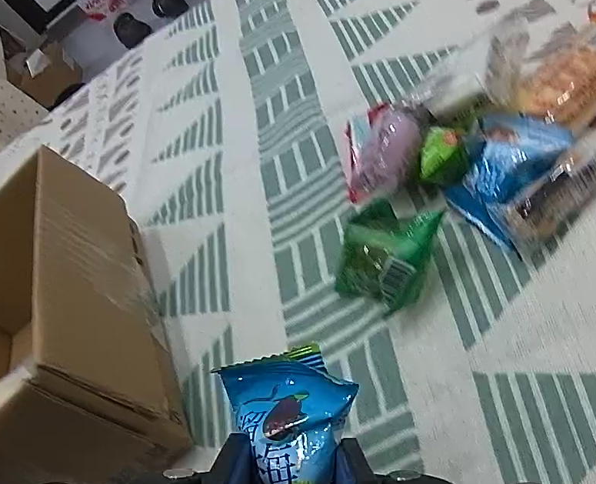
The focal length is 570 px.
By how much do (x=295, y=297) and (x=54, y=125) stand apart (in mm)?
537

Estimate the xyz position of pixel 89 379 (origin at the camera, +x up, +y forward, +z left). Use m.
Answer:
(-0.056, 0.223, 0.087)

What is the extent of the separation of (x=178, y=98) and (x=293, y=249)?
0.28 metres

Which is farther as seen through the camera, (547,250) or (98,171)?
(98,171)

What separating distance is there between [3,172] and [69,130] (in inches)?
5.18

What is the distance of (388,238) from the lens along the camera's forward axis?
0.24 meters

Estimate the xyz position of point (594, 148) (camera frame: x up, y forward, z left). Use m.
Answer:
(0.044, 0.229, -0.131)

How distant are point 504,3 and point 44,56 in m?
2.11

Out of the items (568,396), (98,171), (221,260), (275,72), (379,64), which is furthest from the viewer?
(98,171)

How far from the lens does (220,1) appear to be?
0.62 meters

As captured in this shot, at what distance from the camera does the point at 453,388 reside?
22.4 centimetres

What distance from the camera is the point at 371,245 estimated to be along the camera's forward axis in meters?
0.25

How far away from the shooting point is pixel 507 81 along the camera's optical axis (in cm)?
27.7

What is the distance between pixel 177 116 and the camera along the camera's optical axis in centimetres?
50.7

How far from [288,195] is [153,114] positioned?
0.807 feet

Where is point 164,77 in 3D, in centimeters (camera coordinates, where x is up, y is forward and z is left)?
(17.5, 57.8, 13.9)

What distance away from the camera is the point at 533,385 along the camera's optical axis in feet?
0.68

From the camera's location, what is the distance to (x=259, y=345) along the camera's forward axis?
29.1 cm

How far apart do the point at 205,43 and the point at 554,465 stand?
52.3cm

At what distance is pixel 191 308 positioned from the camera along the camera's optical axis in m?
0.34

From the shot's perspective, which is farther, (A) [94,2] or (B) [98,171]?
(A) [94,2]

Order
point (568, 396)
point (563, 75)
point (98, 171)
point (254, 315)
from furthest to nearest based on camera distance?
1. point (98, 171)
2. point (254, 315)
3. point (563, 75)
4. point (568, 396)

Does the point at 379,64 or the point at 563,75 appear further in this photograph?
the point at 379,64
